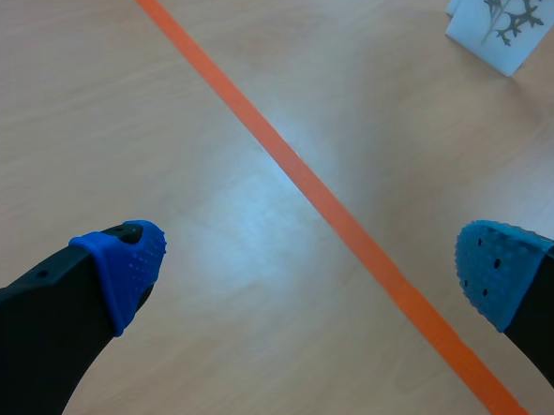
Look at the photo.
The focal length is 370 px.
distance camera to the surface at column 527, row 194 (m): 0.30
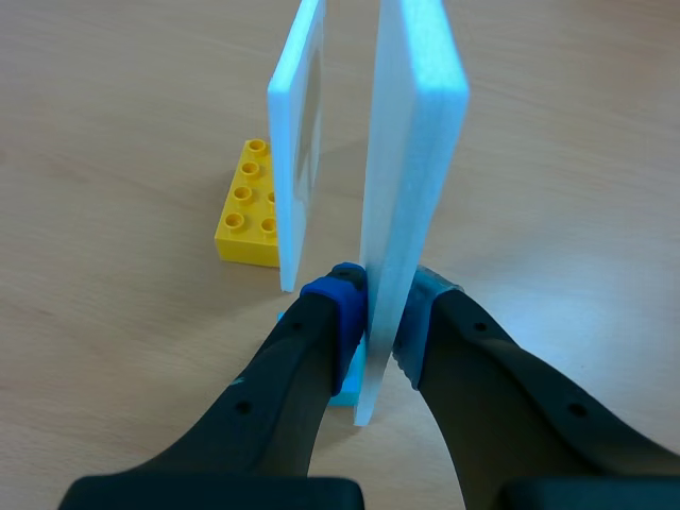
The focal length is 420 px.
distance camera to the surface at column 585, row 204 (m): 0.24
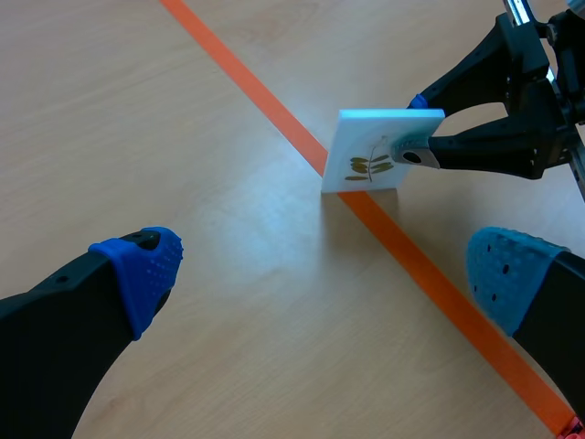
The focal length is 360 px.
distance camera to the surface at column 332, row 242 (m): 0.26
